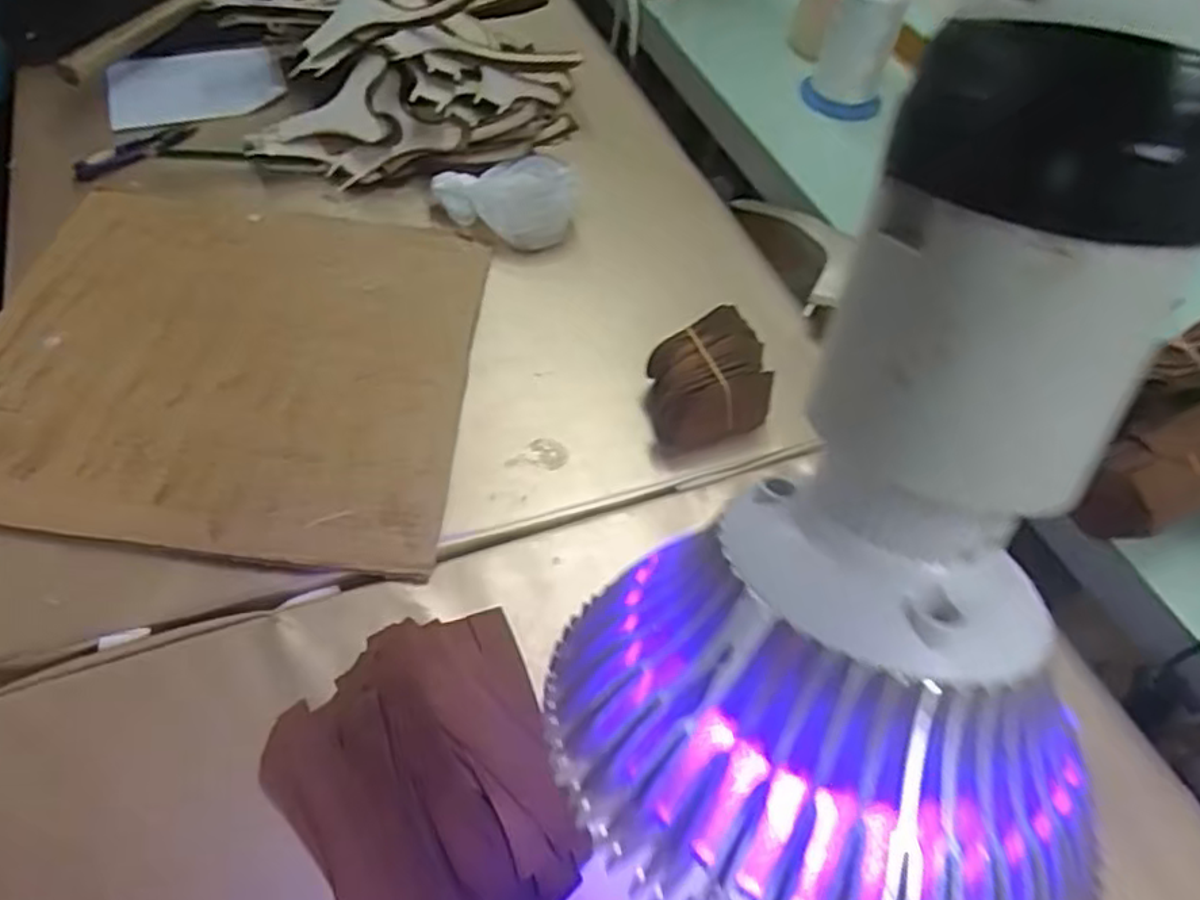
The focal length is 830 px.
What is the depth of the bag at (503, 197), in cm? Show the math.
Opposite edges: (434, 204), (575, 177)
True size ≈ 10.8 cm
Size in pixels = √((575 - 434)² + (204 - 177)²) = 144 px
Distance = focal length × true size / size in pixels = 830 × 10.8 / 144 = 62.2 cm
